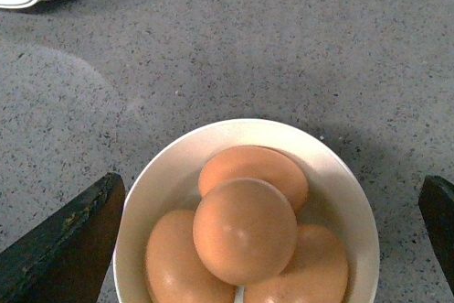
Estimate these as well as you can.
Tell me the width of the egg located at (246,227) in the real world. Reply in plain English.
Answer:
My estimate is 39 mm.
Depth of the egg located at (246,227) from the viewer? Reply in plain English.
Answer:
Its depth is about 130 mm.
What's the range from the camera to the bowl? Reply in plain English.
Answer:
188 mm from the camera.
